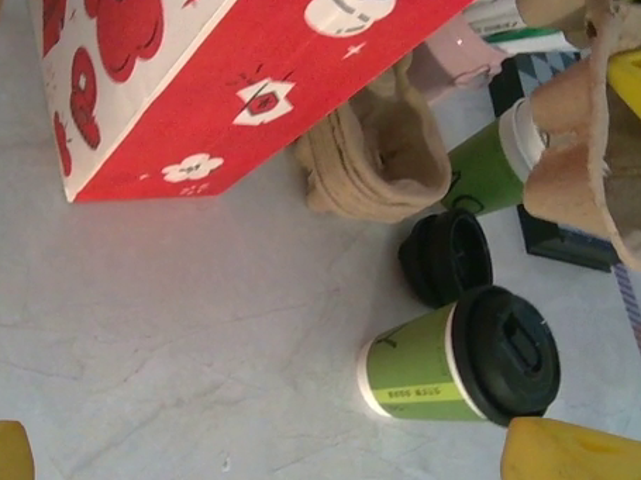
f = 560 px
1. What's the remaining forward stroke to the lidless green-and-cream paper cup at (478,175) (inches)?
15.4 inches
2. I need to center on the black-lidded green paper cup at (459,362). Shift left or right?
right
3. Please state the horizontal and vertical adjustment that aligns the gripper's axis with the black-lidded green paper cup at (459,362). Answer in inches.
4.6 inches right; 5.3 inches down
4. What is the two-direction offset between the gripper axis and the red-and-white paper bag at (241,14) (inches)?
0.3 inches left; 2.3 inches up
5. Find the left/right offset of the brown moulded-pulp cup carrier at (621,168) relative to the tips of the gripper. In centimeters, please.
18.8 centimeters right
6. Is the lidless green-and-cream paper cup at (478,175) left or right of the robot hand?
right
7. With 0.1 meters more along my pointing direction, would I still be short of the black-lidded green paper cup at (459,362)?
yep
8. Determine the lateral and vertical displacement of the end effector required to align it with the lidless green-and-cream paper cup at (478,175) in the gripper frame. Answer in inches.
7.5 inches right; 3.5 inches down
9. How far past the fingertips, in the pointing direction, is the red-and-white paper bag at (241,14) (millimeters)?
147 millimeters
